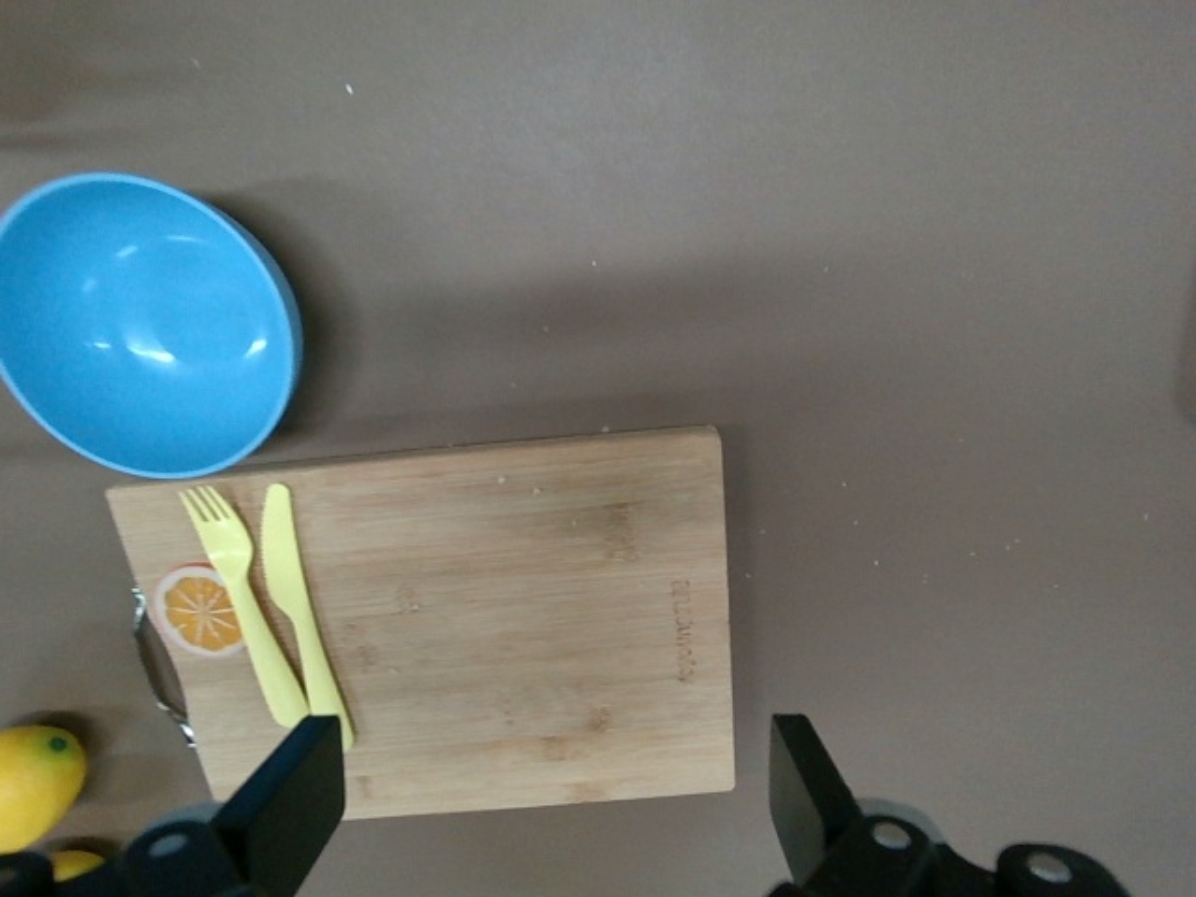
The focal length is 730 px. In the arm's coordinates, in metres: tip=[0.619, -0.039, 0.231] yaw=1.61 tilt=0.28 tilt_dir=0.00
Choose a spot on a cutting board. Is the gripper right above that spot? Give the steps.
Cutting board: at (520, 597)
Spot straight below the gripper: (586, 413)
Error right in the picture ≈ -0.040 m
Error up in the picture ≈ -0.102 m
Picture right, in the arm's axes = (cos(yaw), sin(yaw)) = (cos(1.61), sin(1.61)) = (-0.039, 0.999)
Picture up, in the arm's axes = (-sin(yaw), cos(yaw)) = (-0.999, -0.039)
Move = error right × picture right + error up × picture up = -0.040 × (-0.039, 0.999) + (-0.102) × (-0.999, -0.039) = (0.103, -0.036) m
New position = tip + move = (0.619, -0.039) + (0.103, -0.036) = (0.722, -0.075) m
Distance to move = √(0.103² + (-0.036)²) = 0.109 m
Lined up (within 0.02 m)? 0.109 ≥ 0.02, so no
